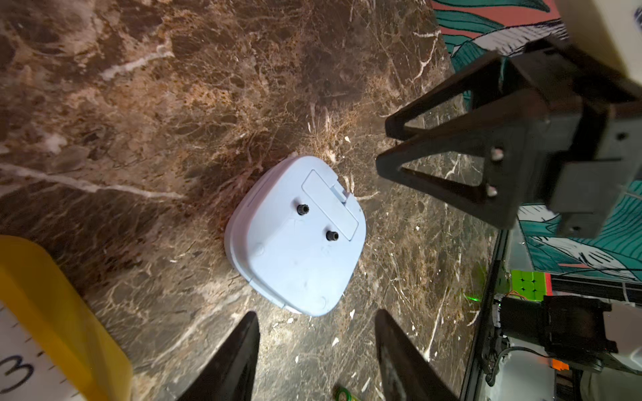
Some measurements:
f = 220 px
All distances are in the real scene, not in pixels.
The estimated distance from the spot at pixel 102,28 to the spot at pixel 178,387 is 0.198 metres.
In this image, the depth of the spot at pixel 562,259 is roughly 0.609 metres.
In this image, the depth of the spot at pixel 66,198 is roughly 0.112 metres.
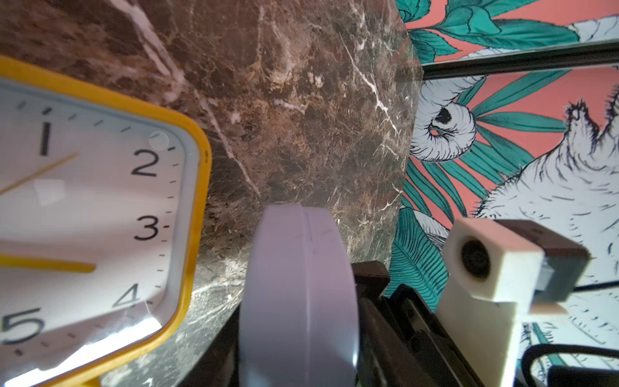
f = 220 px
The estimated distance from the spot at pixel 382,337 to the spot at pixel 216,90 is 0.152 metres.
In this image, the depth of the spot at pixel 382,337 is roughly 0.074 metres.
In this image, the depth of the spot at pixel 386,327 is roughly 0.077 metres.
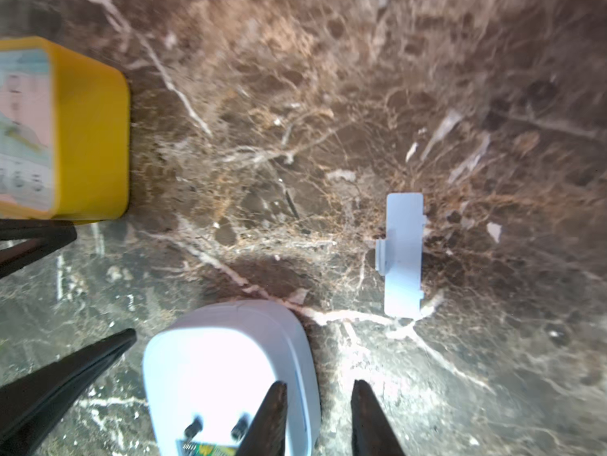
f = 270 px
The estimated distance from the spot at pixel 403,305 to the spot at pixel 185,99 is 0.173 metres.
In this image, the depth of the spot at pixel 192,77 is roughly 0.174 metres.
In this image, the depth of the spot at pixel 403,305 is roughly 0.133 metres.
